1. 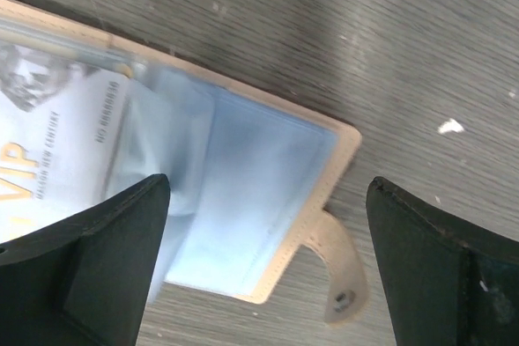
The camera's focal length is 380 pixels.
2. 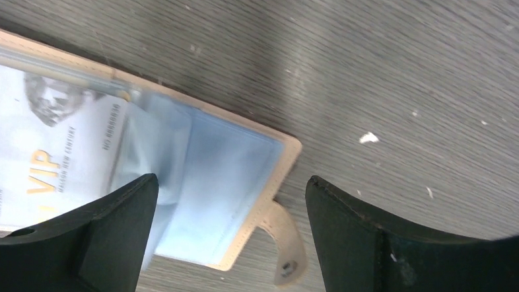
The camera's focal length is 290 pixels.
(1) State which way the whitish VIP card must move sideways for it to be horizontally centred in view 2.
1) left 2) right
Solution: 2
